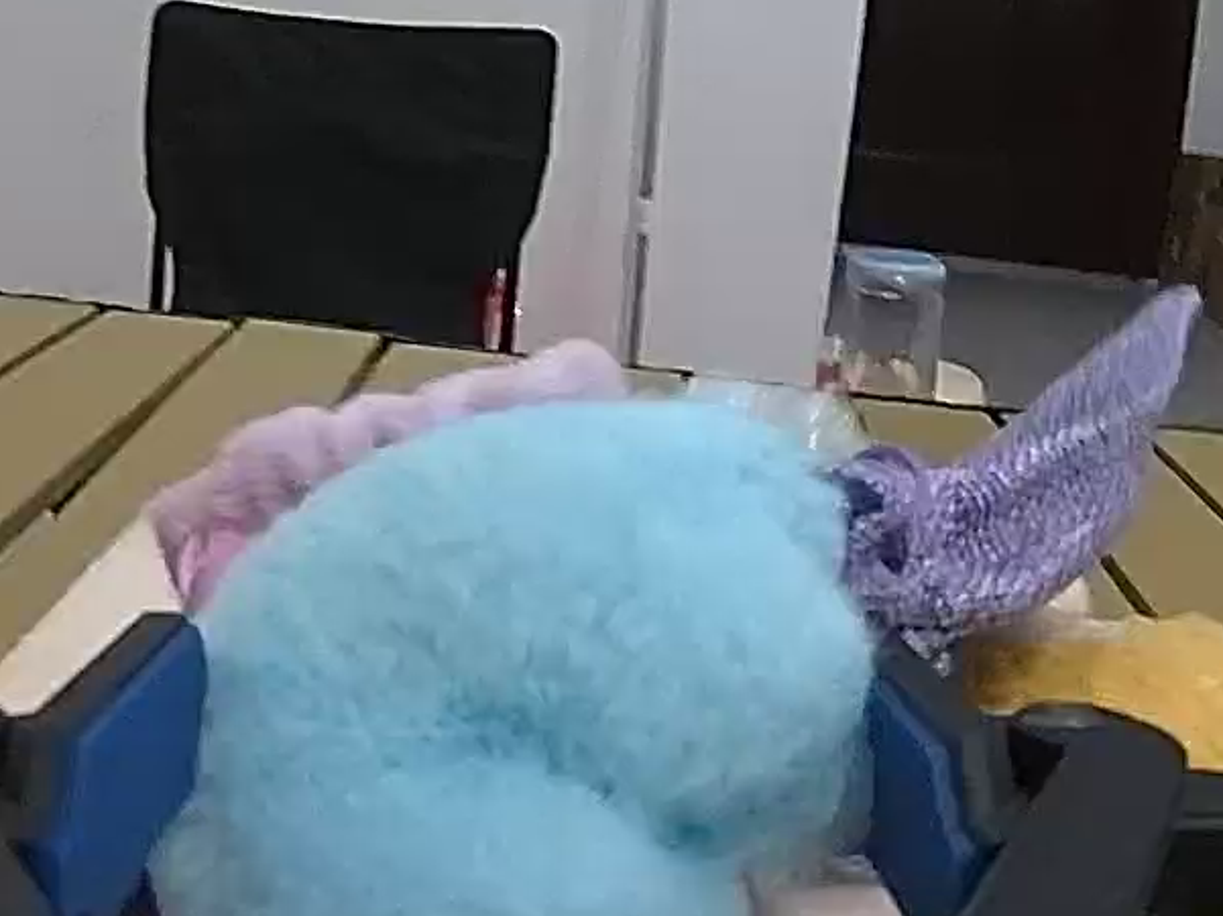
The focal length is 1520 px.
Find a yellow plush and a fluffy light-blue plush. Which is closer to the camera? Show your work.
Yellow plush: at (1191, 680), depth ~ 20.5 cm
Fluffy light-blue plush: at (546, 680), depth ~ 12.1 cm
Depths: 12.1 < 20.5
Answer: fluffy light-blue plush
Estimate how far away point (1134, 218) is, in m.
3.981
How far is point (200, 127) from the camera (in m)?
1.307
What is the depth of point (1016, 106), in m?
3.962
